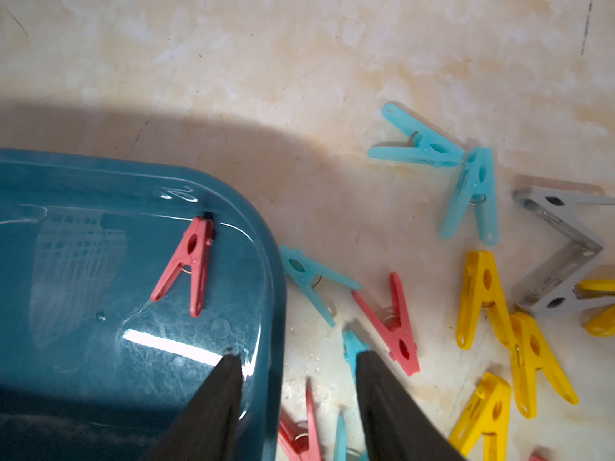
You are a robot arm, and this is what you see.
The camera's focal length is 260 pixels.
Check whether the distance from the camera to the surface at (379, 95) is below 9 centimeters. No.
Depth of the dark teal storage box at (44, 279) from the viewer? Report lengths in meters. 0.159 meters.
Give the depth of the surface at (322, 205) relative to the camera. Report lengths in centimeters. 17.2 centimeters.
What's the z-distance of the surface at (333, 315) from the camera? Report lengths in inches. 6.7 inches.
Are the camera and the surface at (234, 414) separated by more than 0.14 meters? No.
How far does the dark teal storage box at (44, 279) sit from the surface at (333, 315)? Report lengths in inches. 7.4 inches.
